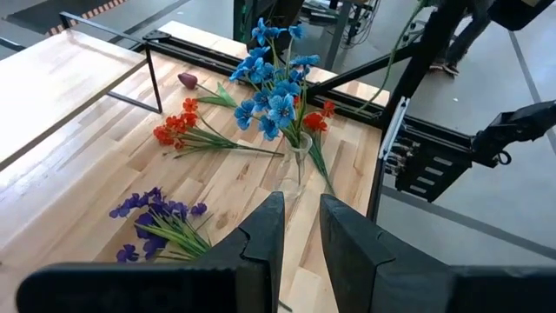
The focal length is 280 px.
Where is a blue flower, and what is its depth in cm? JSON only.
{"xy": [282, 111], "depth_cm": 30.9}
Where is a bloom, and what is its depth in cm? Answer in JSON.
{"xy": [267, 125], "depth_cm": 32.8}
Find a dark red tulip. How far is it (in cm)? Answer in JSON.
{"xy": [188, 78], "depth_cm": 72.7}
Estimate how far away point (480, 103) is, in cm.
243.9
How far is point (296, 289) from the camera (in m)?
0.456
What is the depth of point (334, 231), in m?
0.089
